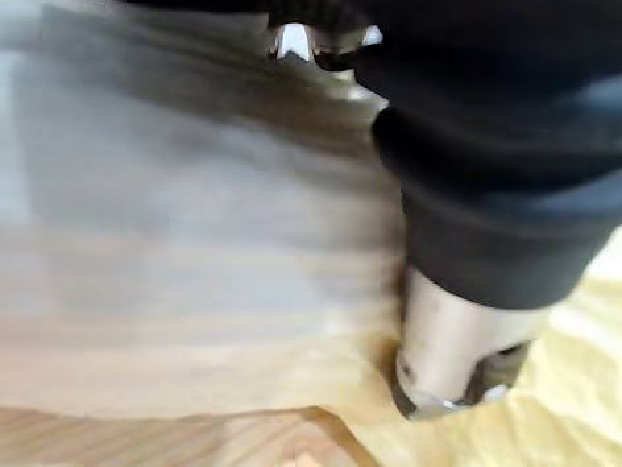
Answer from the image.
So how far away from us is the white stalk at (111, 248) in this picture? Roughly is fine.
around 7 centimeters
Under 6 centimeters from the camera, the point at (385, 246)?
no
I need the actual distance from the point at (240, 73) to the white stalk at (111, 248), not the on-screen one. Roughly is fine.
around 4 centimeters
